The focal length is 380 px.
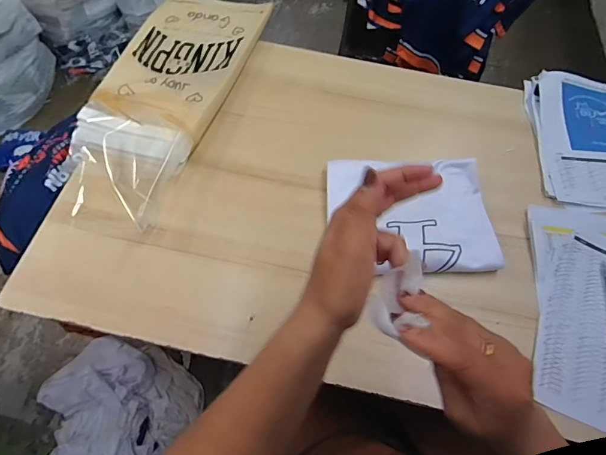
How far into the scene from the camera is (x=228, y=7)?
2.572 ft

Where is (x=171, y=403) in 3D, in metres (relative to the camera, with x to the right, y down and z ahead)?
(-0.354, 0.477, 1.050)

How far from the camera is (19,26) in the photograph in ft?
4.78

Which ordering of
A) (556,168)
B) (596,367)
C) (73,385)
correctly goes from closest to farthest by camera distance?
1. (596,367)
2. (556,168)
3. (73,385)

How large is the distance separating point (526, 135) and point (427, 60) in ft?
1.73

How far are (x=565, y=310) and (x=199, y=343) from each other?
512 millimetres

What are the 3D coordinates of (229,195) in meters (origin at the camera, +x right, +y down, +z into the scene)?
(-0.116, -0.051, 0.611)

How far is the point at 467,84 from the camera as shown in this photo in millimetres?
707

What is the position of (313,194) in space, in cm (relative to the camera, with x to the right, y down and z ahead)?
(1.8, -5.2, 59.6)

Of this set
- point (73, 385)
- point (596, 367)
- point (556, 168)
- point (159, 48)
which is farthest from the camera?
point (73, 385)

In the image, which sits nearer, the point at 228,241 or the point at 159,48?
the point at 228,241

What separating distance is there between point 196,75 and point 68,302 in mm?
416

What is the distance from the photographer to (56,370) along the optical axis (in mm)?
1096

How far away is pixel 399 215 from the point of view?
563 mm

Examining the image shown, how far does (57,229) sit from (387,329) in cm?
53.9

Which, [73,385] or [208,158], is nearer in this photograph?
[208,158]

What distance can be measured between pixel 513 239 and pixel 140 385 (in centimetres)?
99.1

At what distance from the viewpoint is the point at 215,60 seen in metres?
0.70

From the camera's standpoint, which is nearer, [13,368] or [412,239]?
[412,239]

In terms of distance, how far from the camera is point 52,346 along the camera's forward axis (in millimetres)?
1133

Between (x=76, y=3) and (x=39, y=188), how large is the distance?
4.161 feet

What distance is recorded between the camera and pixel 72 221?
59.1cm

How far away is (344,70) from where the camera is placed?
2.287 ft
